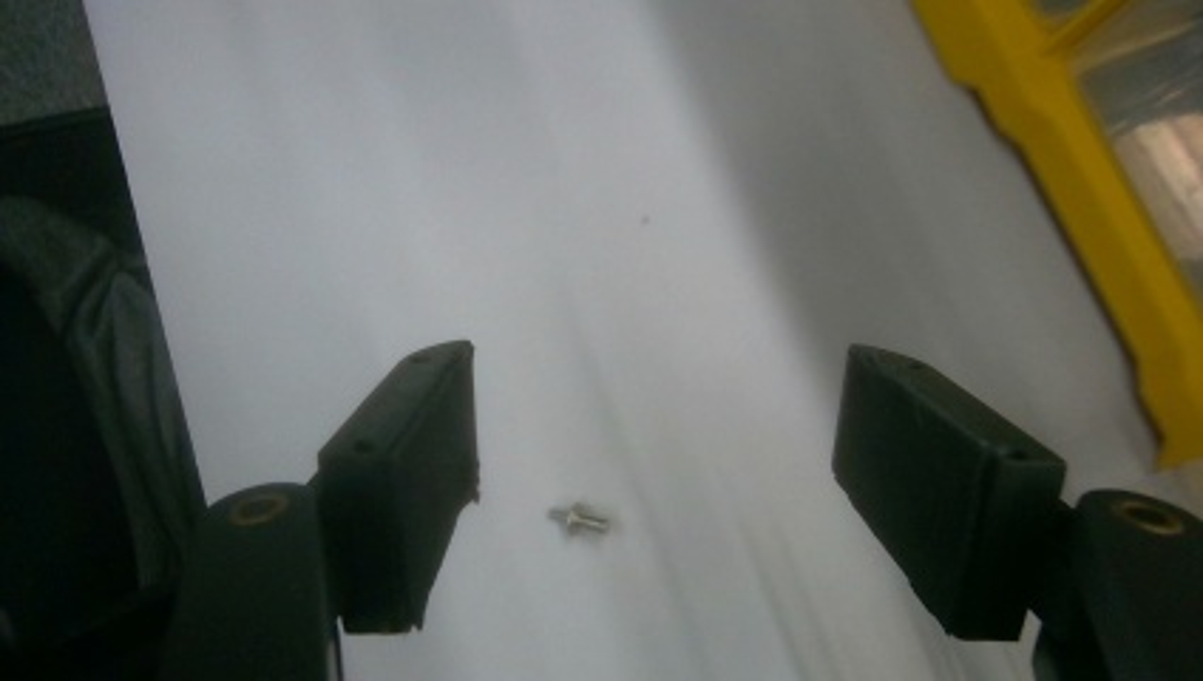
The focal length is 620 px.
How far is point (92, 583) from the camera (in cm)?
22.0
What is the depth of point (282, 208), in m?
0.183
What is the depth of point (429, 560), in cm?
7.7
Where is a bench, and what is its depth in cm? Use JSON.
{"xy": [568, 214], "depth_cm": 19.1}
